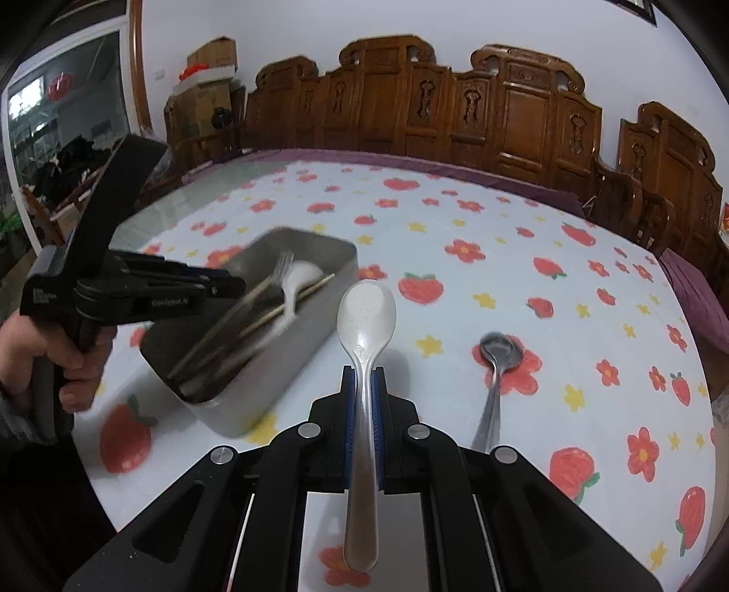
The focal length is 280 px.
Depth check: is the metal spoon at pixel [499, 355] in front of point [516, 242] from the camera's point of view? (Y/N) Y.
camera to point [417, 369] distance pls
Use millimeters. Approx. 227 mm.
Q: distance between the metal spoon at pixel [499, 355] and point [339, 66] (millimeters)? Approx. 1634 mm.
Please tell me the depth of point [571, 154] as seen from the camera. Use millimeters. Approx. 793 mm.
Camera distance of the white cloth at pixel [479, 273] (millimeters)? Approx. 319 mm.
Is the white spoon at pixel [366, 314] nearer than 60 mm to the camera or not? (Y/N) N.
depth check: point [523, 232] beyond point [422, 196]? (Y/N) N.
